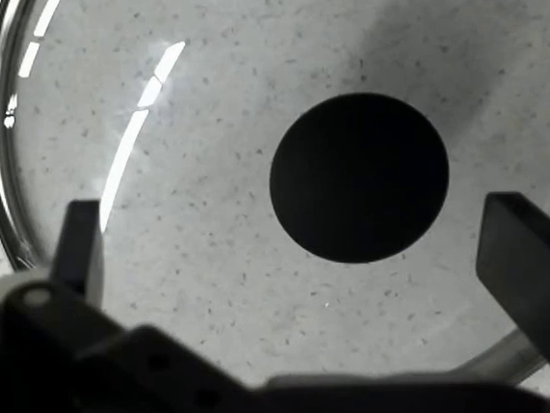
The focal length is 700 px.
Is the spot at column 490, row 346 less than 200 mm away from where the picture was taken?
no
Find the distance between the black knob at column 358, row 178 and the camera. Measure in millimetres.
236 mm
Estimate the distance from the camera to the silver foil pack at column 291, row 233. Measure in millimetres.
I can't answer that: there isn't a silver foil pack in the photo.
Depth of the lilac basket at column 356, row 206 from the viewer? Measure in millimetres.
There isn't a lilac basket in this view.
